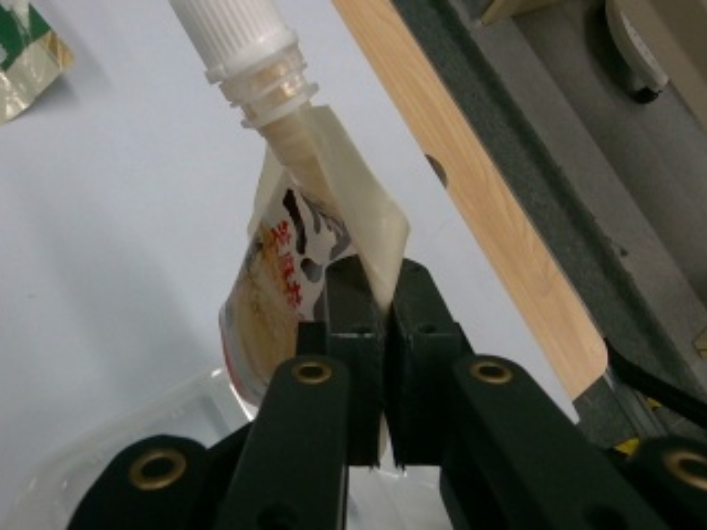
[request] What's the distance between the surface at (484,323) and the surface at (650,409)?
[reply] 1.129 m
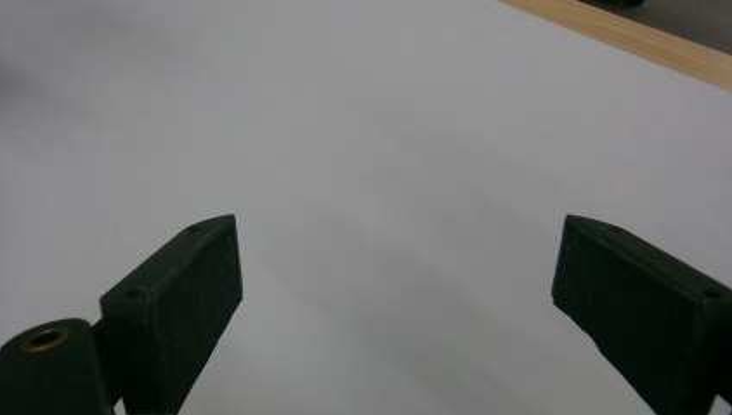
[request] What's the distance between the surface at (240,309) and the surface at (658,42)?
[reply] 0.396 m
